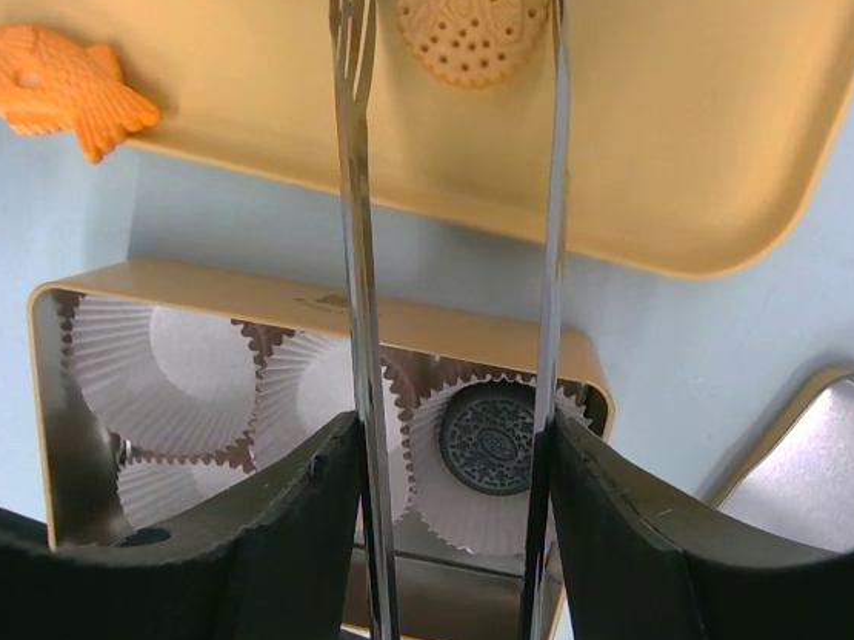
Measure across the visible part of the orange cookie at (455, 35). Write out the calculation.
Actual size ≈ 4.3 cm
Endpoints: (402, 35), (540, 35)
Size in the image = 540 - 402 = 138 px
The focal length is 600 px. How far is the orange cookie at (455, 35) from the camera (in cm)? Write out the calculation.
Depth = focal length · actual size / size in the image = 600 · 4.3 / 138 = 18.7 cm
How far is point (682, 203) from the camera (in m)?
0.204
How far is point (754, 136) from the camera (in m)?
0.195
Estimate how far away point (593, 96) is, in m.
0.197
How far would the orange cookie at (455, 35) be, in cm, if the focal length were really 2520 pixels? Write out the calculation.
Depth = focal length · actual size / size in the image = 2520 · 4.3 / 138 = 78.5 cm
